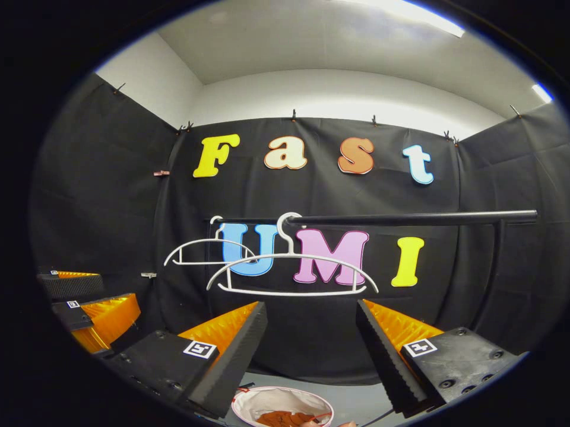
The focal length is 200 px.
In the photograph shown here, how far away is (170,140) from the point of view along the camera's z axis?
3.363ft

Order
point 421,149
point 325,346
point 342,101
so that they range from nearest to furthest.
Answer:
point 325,346 < point 421,149 < point 342,101

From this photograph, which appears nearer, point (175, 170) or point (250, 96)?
point (175, 170)

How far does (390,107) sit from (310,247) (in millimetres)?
1432

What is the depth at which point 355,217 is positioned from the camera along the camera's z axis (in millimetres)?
277

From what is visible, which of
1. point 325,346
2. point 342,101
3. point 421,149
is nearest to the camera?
point 325,346

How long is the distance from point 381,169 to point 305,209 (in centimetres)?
49.8

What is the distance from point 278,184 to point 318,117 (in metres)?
0.643

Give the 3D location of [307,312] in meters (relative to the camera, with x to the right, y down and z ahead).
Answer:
(0.100, 0.560, 0.825)

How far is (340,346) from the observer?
76.5 centimetres

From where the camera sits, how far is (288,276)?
2.875ft

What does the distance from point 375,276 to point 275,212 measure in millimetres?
622

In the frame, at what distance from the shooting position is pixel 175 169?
1007mm

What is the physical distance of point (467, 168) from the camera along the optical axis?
0.776 m

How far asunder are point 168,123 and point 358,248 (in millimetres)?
1559

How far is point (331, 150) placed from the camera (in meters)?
0.989

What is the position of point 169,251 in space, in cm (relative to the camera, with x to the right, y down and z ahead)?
(-67.1, 23.4, 92.6)

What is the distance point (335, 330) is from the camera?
785 mm

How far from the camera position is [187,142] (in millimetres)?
1053

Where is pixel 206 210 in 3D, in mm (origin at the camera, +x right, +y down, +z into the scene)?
(-436, -19, 986)

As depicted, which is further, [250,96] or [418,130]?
[250,96]

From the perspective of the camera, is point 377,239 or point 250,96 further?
point 250,96

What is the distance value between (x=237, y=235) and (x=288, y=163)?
1.689 ft
